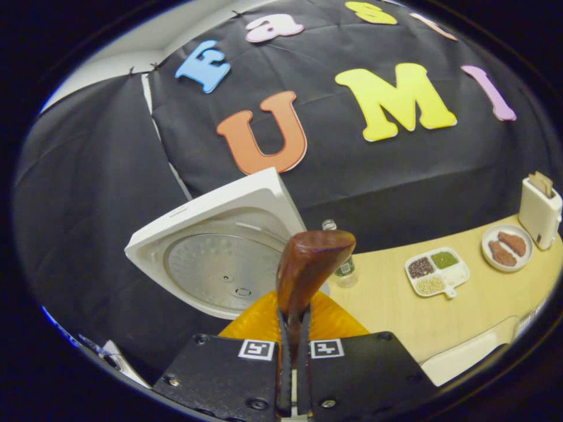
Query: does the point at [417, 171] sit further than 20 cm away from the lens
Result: Yes.
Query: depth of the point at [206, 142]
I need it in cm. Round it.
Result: About 61 cm.
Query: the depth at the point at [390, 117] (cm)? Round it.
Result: About 46 cm.
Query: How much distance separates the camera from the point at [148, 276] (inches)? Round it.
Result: About 25 in.
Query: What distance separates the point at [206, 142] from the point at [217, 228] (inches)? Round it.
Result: About 24 in.
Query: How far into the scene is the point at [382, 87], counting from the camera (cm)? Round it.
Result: About 42 cm.
